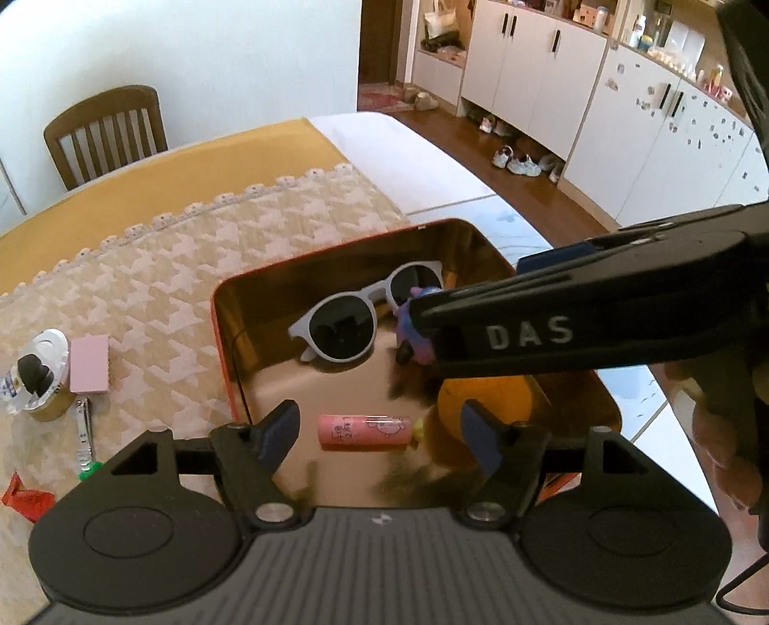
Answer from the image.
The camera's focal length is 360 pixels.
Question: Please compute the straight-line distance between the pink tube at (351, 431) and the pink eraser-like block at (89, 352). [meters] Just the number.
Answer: 0.204

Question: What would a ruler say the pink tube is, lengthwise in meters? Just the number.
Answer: 0.052

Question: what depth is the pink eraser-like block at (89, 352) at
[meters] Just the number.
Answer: 0.202

